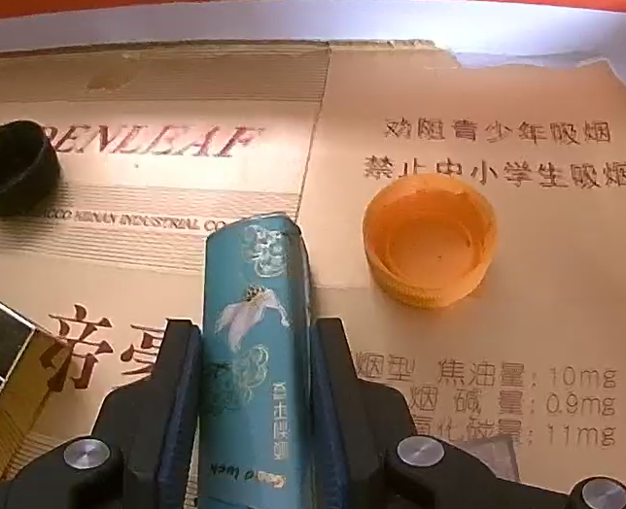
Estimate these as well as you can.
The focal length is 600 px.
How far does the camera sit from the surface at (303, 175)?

approx. 15.8 cm

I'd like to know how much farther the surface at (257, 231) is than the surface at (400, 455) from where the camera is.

approx. 5.2 cm

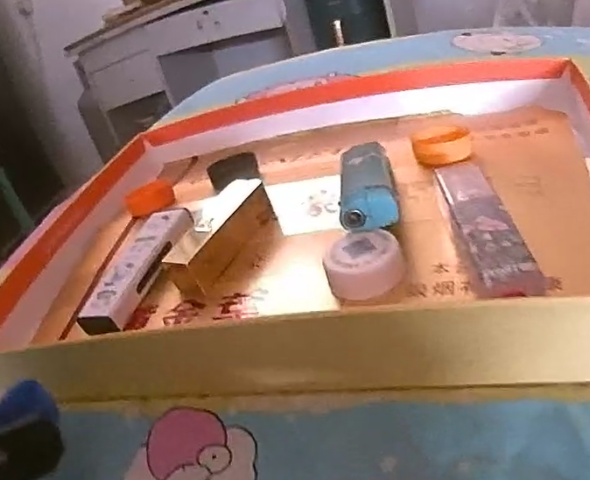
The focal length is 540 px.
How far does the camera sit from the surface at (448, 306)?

approx. 13.4 cm

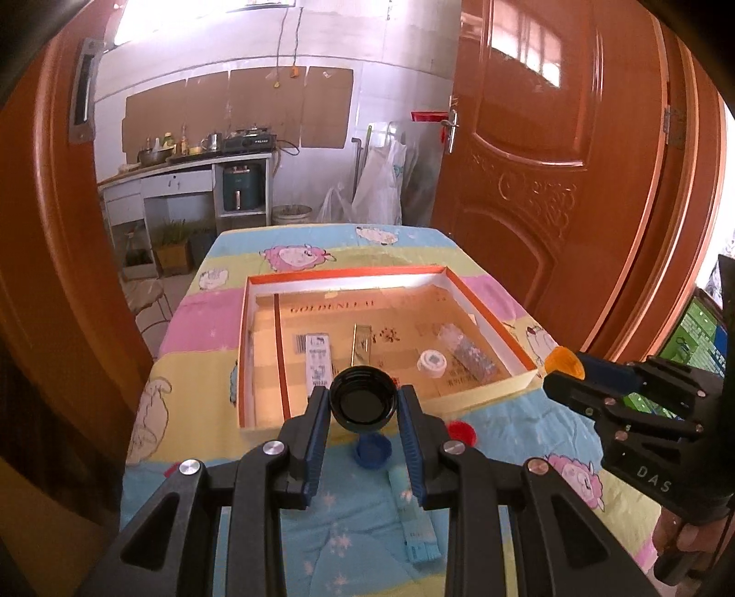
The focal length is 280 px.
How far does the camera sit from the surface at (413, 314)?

approx. 36.4 cm

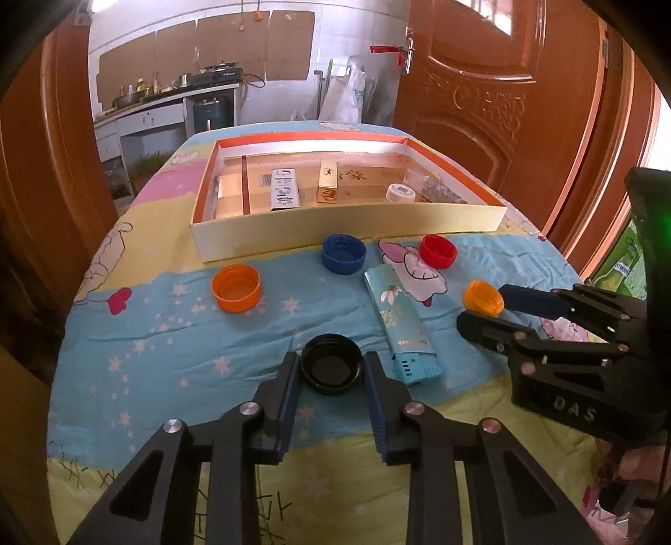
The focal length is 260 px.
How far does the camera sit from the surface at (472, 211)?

approx. 21.1 cm

